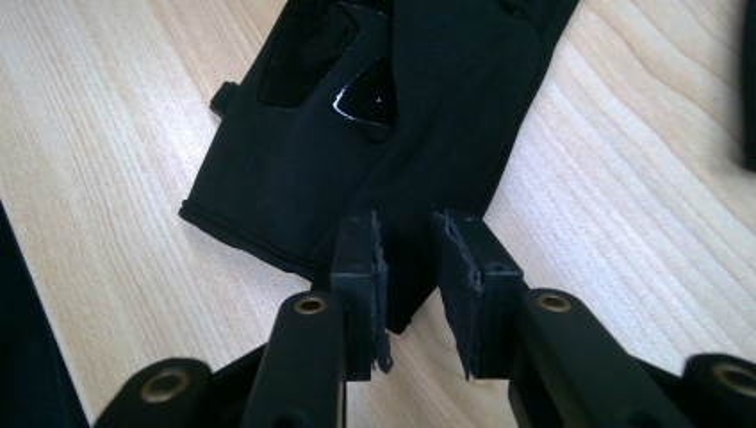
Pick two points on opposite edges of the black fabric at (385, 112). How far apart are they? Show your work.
True size ≈ 9.2 cm
Edge pixels: (263, 49), (500, 173)
Size in pixels = sqrt((500 - 263)^2 + (173 - 49)^2) = 267 px
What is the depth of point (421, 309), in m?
0.120
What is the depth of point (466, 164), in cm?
11.5
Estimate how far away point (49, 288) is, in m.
0.133
